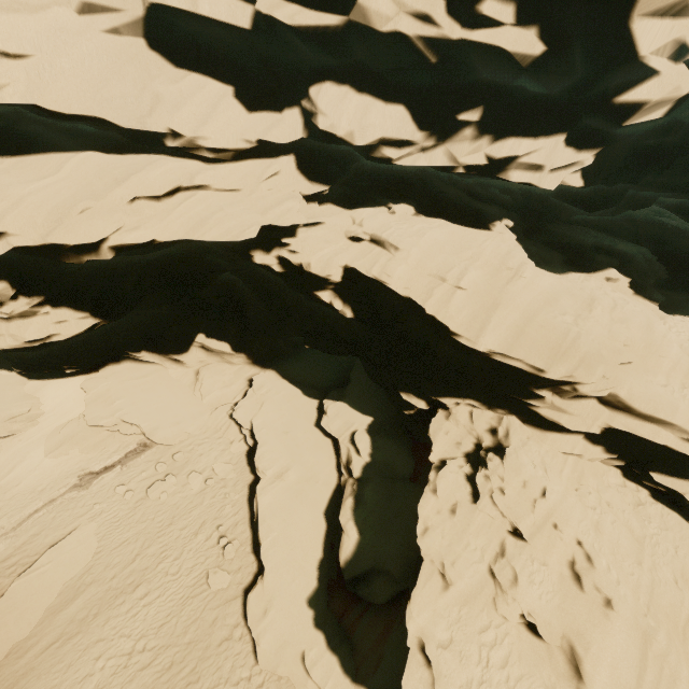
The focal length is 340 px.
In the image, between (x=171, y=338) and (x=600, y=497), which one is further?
(x=171, y=338)

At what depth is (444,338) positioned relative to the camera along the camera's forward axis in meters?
10.9

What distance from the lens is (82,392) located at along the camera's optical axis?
19.9 meters

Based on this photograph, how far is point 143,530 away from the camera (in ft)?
48.4

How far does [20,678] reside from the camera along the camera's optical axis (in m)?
11.0

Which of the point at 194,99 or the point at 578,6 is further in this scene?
the point at 194,99

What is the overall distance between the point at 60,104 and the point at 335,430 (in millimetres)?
14813

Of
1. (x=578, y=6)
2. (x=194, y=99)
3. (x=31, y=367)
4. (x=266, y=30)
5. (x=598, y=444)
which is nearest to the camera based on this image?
(x=578, y=6)

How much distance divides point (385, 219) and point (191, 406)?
15035mm

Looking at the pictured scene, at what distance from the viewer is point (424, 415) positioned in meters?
15.2

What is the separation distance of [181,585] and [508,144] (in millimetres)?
18478

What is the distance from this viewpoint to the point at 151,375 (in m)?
21.1

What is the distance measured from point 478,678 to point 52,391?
920 inches

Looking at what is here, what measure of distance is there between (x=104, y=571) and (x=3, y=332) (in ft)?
32.8

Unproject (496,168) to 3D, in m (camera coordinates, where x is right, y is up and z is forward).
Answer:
(4.64, 5.36, 10.50)

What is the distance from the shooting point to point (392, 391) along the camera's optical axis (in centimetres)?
1580

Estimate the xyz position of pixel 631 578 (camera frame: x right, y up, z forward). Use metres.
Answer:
(7.38, -6.03, 8.87)

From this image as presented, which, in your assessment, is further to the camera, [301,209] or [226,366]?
[226,366]

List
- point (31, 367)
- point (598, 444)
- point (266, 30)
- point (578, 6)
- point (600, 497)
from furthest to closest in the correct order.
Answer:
point (31, 367) → point (598, 444) → point (600, 497) → point (266, 30) → point (578, 6)

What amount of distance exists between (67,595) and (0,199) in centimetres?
1391

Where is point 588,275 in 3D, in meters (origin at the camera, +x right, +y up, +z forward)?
(9.28, 2.64, 13.12)

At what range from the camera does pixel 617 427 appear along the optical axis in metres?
10.6

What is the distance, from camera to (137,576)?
13.2 meters
